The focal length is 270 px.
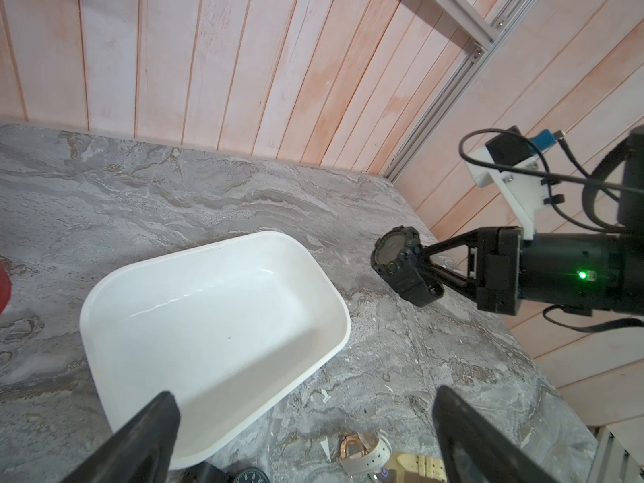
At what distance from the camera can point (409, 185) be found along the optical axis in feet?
2.715

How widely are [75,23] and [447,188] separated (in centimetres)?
78.2

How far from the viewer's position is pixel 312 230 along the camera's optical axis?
494 mm

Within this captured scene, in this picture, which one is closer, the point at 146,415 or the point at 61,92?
the point at 146,415

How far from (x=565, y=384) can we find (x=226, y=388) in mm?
711

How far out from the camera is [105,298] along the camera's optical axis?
0.215 metres

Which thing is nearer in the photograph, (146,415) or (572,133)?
(146,415)

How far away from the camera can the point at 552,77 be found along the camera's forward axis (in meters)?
0.589

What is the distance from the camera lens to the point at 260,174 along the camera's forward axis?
0.528m

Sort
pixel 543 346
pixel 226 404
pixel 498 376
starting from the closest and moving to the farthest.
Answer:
1. pixel 226 404
2. pixel 498 376
3. pixel 543 346

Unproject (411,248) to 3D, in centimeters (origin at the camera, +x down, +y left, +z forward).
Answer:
(0.7, -8.8, 27.3)

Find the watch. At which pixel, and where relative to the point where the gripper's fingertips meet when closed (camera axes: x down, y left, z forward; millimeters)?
(399, 262), offset (-33, -79, 172)

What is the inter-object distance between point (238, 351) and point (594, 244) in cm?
32.3

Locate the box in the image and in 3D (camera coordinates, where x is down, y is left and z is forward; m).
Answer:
[210,313], at (0.077, 0.128, 0.300)

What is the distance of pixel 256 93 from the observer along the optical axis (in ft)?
1.626

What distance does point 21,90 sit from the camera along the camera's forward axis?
0.332 metres

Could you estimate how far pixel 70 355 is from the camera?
0.222m

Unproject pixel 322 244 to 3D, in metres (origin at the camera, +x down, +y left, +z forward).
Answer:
(0.005, 0.001, 0.485)

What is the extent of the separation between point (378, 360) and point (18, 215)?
0.457 meters
